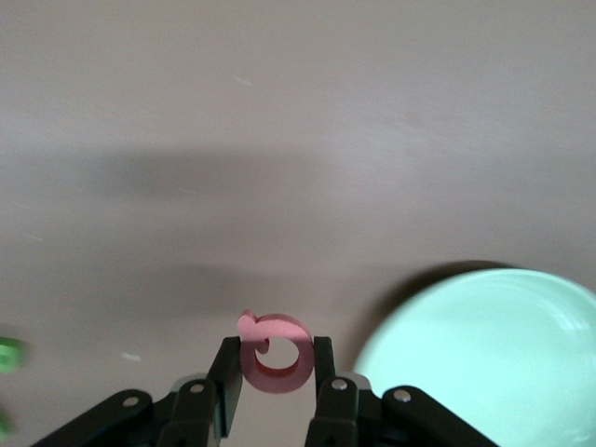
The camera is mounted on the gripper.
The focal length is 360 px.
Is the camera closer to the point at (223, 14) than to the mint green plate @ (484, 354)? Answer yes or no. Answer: yes
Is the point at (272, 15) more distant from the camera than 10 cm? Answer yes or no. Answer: yes
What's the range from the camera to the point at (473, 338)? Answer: about 26.1 cm
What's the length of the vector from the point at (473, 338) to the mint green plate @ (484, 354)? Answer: about 1.6 cm
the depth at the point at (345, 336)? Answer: about 26.3 cm
